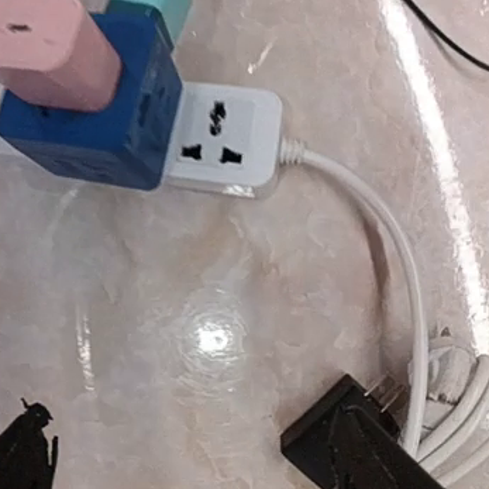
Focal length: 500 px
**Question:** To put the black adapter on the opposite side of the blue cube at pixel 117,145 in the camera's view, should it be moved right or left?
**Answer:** left

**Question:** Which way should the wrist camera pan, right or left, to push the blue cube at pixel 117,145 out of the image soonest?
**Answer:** right

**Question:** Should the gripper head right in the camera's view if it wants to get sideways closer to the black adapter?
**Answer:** yes

